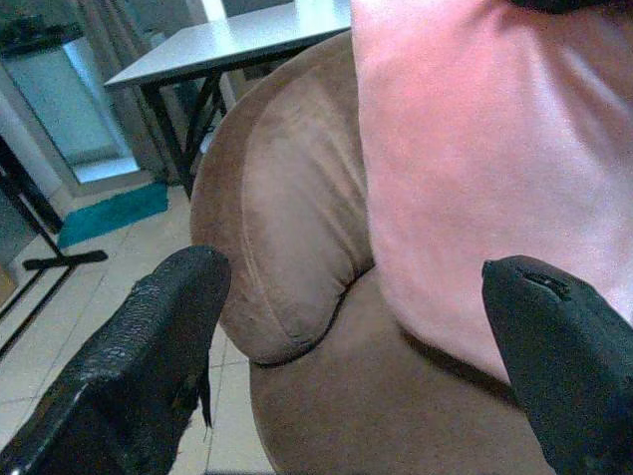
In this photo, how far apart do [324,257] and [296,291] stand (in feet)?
0.26

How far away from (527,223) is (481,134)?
69 millimetres

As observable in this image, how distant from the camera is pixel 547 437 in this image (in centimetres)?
7.7

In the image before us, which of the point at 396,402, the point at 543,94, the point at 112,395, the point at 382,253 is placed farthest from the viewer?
the point at 396,402

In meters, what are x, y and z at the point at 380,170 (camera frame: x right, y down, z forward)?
(0.058, -0.061, 0.364)

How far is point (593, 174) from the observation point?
0.798 ft

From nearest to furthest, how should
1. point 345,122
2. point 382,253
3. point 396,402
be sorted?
point 382,253 < point 396,402 < point 345,122

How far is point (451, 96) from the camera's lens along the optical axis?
0.930 ft

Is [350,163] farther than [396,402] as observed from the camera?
Yes

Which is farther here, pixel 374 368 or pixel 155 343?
pixel 374 368

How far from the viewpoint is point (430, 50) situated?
289mm

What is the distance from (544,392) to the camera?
0.246ft

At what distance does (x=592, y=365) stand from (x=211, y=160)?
0.55 meters

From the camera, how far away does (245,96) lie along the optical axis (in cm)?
64.0

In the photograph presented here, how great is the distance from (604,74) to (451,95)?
8.9 centimetres

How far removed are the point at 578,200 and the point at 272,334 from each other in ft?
1.29

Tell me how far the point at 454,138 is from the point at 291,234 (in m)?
0.30

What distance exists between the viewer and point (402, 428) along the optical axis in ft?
1.51

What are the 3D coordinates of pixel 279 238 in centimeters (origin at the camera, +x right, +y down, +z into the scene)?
(-4.7, 0.2, 53.2)

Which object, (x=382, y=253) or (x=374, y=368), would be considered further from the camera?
(x=374, y=368)

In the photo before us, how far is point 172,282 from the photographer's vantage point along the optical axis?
77mm

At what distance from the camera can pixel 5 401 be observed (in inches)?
44.17

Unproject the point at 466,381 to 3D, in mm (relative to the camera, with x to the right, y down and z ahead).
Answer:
(180, 173, 483)
